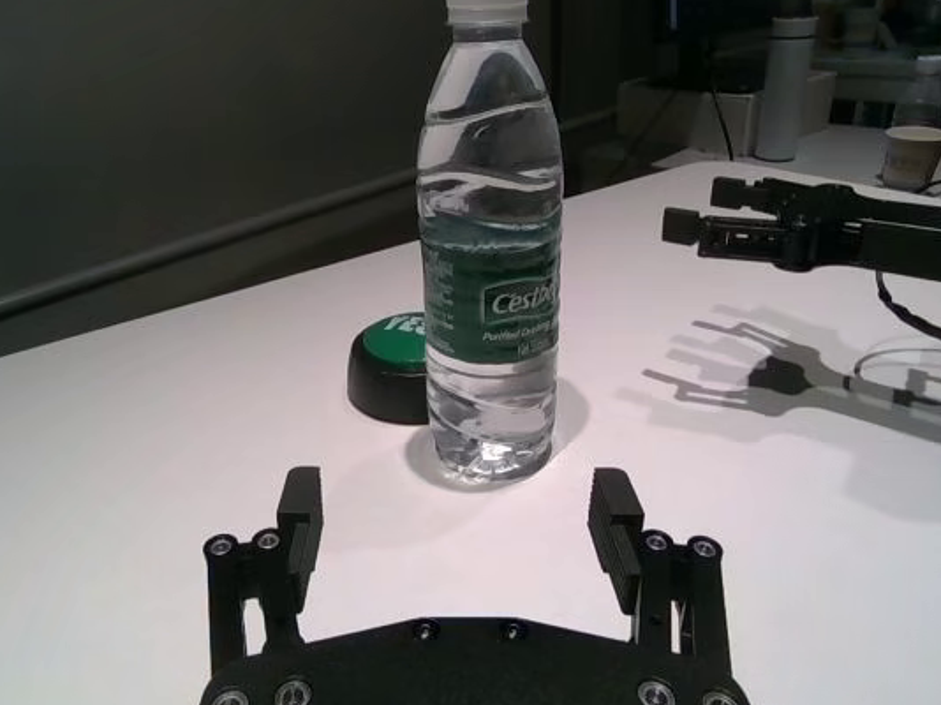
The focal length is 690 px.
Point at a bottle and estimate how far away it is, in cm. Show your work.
Location: (492, 268)
Edge pixels: (420, 227), (561, 227)
Apparent size = 561 - 420 = 141 px
True size ≈ 6.1 cm
Distance = focal length × true size / apparent size = 690 × 6.1 / 141 = 29.9 cm
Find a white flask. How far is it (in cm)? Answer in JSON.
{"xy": [783, 90], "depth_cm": 108.3}
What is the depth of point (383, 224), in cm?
110.8
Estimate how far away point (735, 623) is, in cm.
26.2
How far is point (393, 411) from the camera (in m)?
0.391
